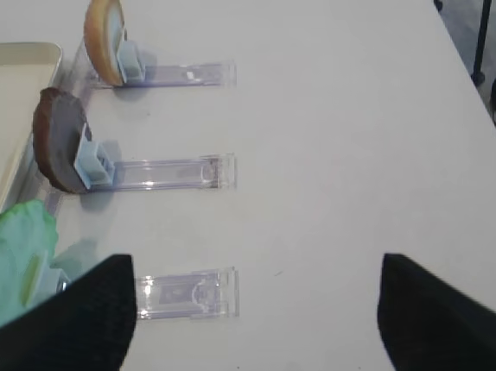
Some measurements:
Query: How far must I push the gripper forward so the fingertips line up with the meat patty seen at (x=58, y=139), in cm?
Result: 23.3 centimetres.
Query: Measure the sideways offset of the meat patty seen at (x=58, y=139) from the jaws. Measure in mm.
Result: 160 millimetres to the left.
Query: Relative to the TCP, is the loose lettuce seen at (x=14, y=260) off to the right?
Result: No.
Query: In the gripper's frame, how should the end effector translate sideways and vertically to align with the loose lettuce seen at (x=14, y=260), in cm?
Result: 15.6 centimetres to the left, 7.3 centimetres down.
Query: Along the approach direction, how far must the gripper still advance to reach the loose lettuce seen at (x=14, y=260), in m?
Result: 0.136 metres.
